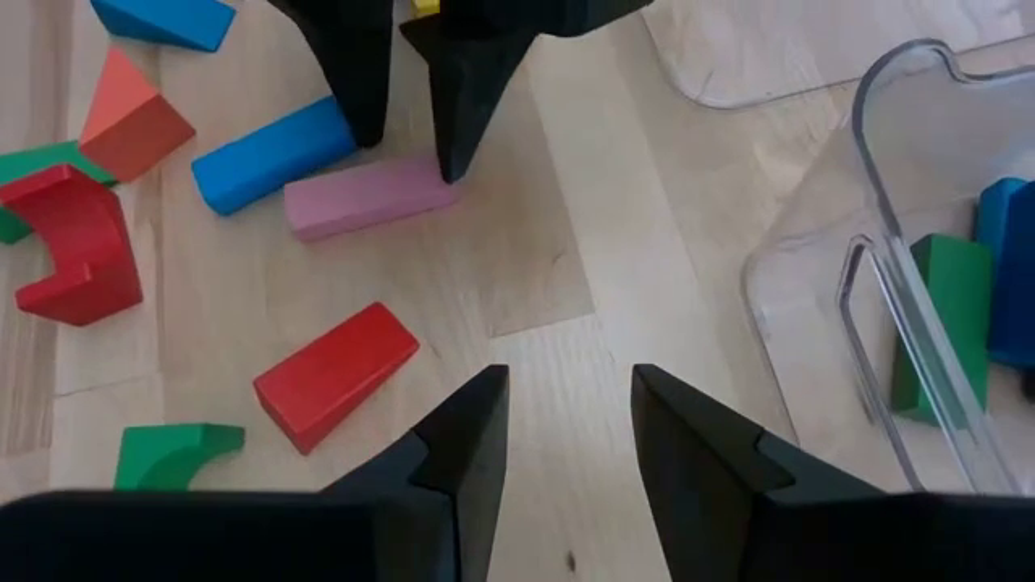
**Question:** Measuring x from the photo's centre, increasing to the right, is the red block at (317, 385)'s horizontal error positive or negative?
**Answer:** Negative.

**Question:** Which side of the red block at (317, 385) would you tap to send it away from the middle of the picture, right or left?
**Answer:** Right.

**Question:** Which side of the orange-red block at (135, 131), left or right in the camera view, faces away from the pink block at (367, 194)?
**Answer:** Left.

